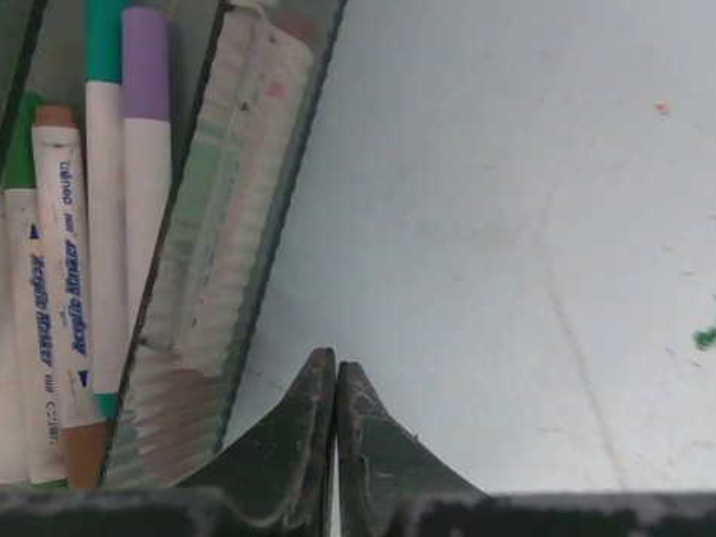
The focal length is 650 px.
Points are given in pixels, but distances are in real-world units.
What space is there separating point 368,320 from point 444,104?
0.059m

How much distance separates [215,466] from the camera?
8.4 centimetres

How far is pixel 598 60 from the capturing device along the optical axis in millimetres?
157

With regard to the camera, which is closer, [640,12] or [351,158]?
[640,12]

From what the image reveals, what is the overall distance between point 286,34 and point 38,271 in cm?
10.0

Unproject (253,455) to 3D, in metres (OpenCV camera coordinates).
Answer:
(-0.015, 0.026, 0.089)

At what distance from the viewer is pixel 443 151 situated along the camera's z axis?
169 mm

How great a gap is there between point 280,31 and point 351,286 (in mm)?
66

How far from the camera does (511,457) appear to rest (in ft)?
0.532

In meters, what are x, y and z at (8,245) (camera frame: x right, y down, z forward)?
(-0.101, -0.007, 0.186)

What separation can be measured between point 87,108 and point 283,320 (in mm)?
79

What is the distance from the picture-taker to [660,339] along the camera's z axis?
0.152 m

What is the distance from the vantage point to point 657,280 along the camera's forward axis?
15.2 cm

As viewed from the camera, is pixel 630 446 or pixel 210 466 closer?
pixel 210 466

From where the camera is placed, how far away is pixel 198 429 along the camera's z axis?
166mm

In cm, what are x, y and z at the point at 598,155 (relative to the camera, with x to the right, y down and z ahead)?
(5.7, -2.6, 15.6)

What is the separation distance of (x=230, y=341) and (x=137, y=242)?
0.123ft

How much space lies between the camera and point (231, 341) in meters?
0.170

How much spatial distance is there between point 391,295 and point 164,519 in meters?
0.141

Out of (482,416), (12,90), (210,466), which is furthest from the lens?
(482,416)

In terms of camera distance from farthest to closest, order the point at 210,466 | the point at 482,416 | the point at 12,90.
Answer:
the point at 482,416, the point at 12,90, the point at 210,466

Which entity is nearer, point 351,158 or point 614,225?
point 614,225

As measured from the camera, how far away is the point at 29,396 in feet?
0.609
